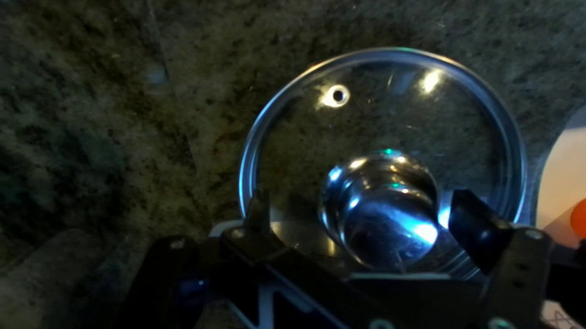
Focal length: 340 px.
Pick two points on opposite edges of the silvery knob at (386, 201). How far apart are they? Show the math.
Physical span ≈ 5.4 cm
Endpoints: (346, 249), (420, 164)
Span in the image = √((420 − 346)² + (249 − 164)²) = 113 px
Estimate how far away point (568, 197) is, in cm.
42.0
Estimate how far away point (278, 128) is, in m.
0.18
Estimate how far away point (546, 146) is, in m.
0.18
